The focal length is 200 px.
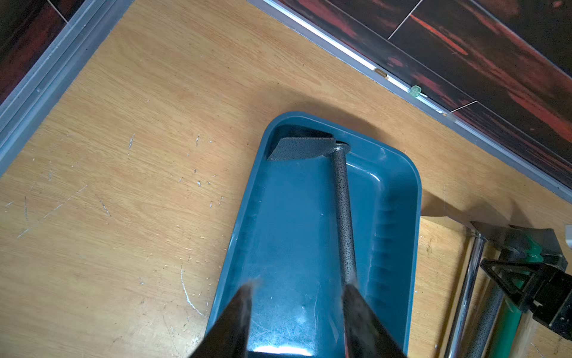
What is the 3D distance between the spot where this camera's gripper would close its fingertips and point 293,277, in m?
0.226

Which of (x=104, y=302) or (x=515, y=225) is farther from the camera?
(x=515, y=225)

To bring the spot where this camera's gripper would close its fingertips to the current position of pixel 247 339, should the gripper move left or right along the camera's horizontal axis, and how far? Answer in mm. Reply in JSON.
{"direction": "left", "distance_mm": 20}

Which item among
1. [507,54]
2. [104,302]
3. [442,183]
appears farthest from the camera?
[442,183]

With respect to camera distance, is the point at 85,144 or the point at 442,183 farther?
the point at 442,183

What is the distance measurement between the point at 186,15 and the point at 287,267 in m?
0.415

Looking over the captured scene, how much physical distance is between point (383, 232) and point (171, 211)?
0.329m

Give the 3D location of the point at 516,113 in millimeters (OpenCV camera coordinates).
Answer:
(442, -123, 392)

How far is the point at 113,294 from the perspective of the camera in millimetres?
251

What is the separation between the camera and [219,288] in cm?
21.1

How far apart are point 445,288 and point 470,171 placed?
0.243m

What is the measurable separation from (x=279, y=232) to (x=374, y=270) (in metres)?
0.167

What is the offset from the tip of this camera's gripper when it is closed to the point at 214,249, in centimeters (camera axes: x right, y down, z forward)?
(-11.0, 4.2, 19.1)

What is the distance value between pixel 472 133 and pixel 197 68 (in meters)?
0.586

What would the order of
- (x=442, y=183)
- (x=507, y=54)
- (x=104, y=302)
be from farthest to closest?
(x=442, y=183), (x=507, y=54), (x=104, y=302)

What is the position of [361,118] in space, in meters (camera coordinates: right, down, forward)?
(0.137, -0.112, 0.389)

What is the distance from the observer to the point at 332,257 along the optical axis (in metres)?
0.323

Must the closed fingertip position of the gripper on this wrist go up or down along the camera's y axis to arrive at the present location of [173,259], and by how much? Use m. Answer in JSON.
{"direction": "down", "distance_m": 0.051}

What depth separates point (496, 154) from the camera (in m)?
0.470

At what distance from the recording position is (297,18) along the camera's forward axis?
0.384 metres

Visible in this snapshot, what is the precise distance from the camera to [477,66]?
0.338 meters

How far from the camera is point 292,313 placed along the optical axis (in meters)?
0.296

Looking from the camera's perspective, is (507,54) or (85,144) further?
(507,54)

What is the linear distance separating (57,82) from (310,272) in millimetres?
440

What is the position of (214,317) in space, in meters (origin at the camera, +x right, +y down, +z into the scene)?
(-0.079, 0.134, 0.208)

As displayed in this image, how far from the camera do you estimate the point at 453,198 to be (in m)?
0.417

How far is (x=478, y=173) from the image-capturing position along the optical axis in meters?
0.447
